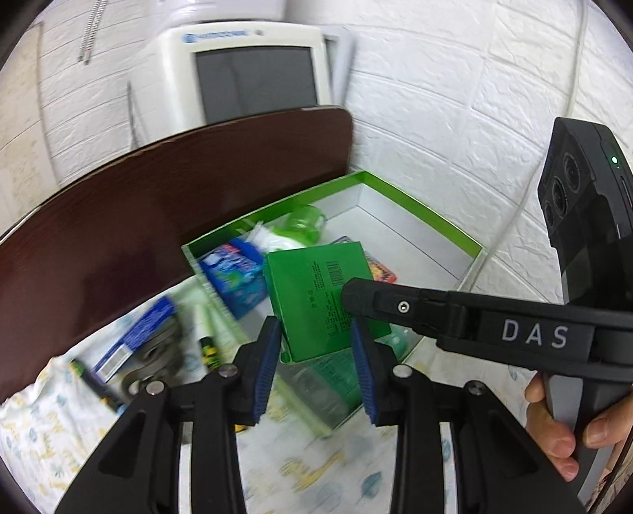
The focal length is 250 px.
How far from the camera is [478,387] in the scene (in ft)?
0.196

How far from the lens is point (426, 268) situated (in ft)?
1.063

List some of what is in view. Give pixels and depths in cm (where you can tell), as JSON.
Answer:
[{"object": "blue carton", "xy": [136, 337], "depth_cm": 16.7}, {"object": "green box", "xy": [324, 296], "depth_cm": 12.0}, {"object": "dark bench", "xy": [157, 206], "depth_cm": 18.5}, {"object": "green tray", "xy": [422, 206], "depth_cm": 31.3}, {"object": "cloth", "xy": [43, 434]}]

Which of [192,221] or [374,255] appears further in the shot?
[374,255]

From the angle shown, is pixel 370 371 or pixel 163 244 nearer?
pixel 370 371

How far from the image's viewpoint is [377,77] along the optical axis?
0.263m

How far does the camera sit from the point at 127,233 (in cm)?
17.4

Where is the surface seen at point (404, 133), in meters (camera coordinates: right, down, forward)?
(0.114, -0.162, 0.284)

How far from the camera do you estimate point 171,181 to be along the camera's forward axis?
0.600 feet

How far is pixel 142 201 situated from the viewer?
0.171m

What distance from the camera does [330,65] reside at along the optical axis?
0.909 feet

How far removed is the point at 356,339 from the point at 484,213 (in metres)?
0.260

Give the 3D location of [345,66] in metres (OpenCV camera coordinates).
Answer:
(0.038, -0.262, 0.269)

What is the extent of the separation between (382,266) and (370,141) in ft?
0.596

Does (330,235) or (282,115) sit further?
(330,235)

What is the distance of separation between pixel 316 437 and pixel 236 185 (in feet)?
0.819

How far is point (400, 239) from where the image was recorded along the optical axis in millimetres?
359

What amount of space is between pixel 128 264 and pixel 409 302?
23.7 centimetres
